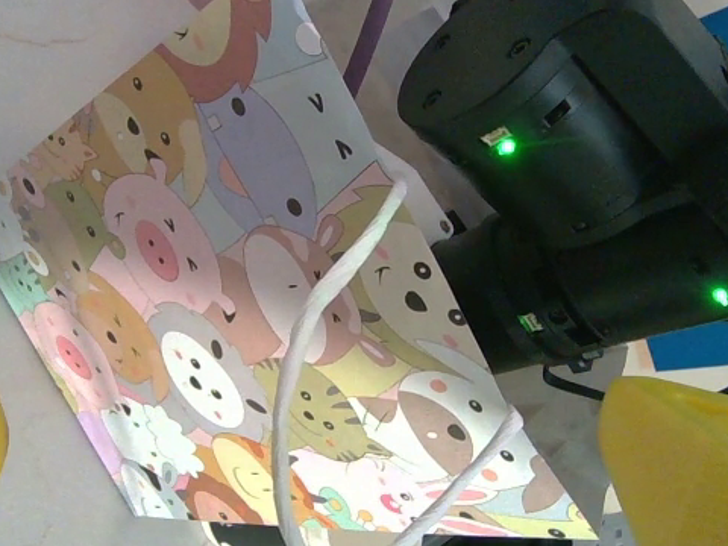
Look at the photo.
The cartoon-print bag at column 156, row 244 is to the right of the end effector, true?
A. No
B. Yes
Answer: A. No
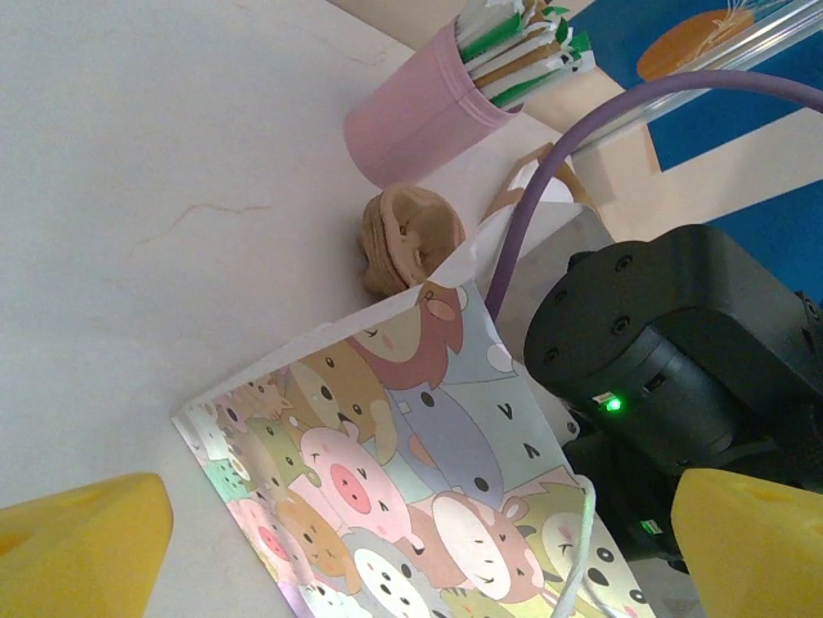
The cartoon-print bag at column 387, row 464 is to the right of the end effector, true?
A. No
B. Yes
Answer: A. No
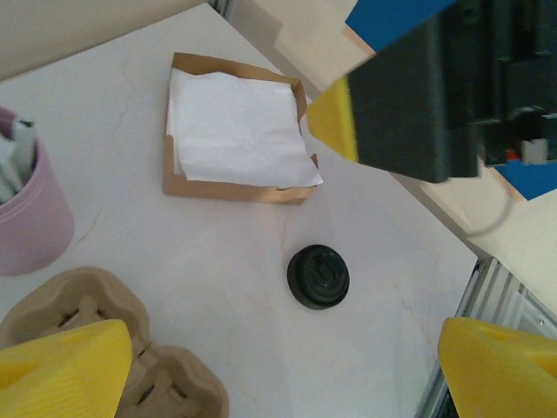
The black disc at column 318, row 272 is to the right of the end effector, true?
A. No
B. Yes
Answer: B. Yes
